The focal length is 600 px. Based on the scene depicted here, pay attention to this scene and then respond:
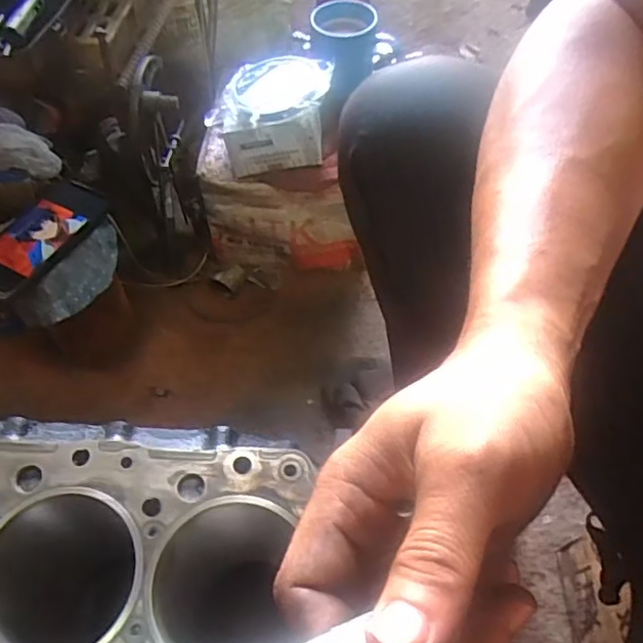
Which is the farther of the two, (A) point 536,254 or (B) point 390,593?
(A) point 536,254

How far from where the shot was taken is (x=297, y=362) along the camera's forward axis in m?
0.777

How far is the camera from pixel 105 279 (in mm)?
619

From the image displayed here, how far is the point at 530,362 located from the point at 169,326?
63.9 cm

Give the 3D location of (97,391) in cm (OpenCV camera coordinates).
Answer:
(-28.6, 9.0, 73.5)

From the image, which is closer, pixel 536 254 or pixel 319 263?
pixel 536 254

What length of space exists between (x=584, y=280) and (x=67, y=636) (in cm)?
45.4

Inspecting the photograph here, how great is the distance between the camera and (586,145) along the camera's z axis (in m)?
0.282

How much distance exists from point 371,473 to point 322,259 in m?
0.652

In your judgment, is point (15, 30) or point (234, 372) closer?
point (15, 30)

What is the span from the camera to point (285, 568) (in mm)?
190

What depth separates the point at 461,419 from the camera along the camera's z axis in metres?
0.189

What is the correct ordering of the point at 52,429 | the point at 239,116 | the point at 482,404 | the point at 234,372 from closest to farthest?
the point at 482,404 < the point at 52,429 < the point at 239,116 < the point at 234,372

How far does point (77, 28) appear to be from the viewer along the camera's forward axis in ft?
2.011

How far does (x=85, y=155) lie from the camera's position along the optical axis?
0.831 m

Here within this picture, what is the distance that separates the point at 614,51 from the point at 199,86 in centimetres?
76.4

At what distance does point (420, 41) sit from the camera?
45.62 inches

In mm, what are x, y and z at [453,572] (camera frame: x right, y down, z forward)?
(34, 67, 161)

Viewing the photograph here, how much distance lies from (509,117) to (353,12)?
1.800ft

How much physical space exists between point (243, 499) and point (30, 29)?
47.7cm

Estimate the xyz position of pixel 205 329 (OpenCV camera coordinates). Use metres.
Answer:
(-0.158, 0.011, 0.791)

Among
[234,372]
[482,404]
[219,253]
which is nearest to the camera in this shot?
[482,404]

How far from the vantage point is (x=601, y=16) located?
0.307 m
